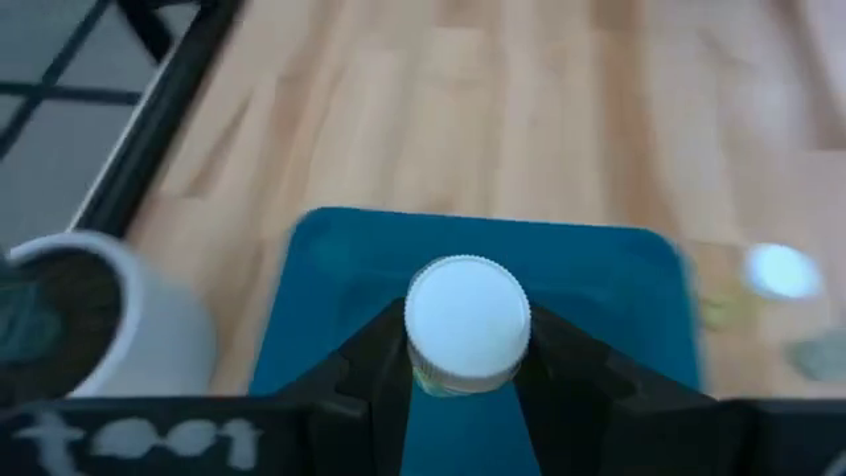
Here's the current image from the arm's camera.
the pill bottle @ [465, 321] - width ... 2.6cm
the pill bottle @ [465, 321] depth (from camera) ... 8.7cm
